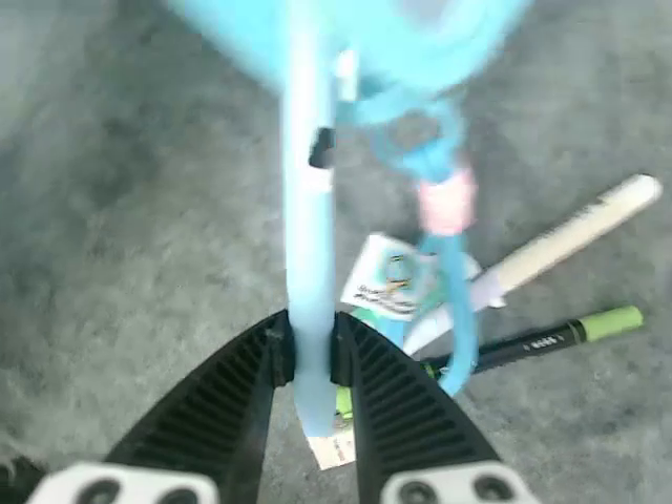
Query: Next: the light-blue pen seen at (309, 209) or the white pen seen at (567, 235), which is closer to the camera?
A: the white pen B: the light-blue pen
Result: B
Query: Next: the spot at pixel (591, 449) or the spot at pixel (502, 106), which is closer to the camera?
A: the spot at pixel (502, 106) B: the spot at pixel (591, 449)
Result: A
Query: Next: the spot at pixel (596, 410) or the spot at pixel (494, 135), which is closer to the camera?
A: the spot at pixel (596, 410) B: the spot at pixel (494, 135)
Result: B
Query: Determine whether the spot at pixel (647, 326) is positioned at a distance of less than 100mm from the camera.
A: No B: Yes
Result: A
Query: Depth reading at the spot at pixel (420, 355)?
A: 144mm B: 96mm C: 64mm D: 216mm
Result: D
Query: Looking at this photo, what's the depth of the spot at pixel (353, 275)?
A: 103mm B: 204mm C: 51mm
Result: B
Query: How far from the white pen seen at (567, 235) is the light-blue pen seen at (309, 209)?
A: 274mm B: 29mm C: 129mm D: 61mm
Result: C
